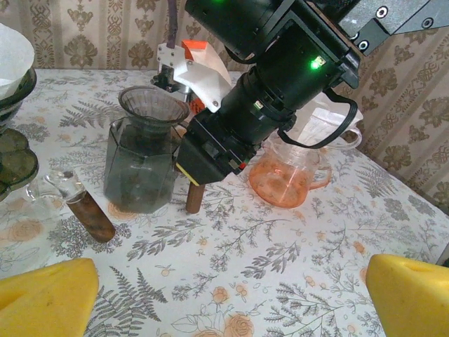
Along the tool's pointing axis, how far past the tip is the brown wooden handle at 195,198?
23.6 centimetres
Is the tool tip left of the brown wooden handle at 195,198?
No
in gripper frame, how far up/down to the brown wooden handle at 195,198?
11.9 centimetres down
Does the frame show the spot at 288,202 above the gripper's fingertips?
Yes
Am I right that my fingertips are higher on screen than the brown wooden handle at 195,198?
No
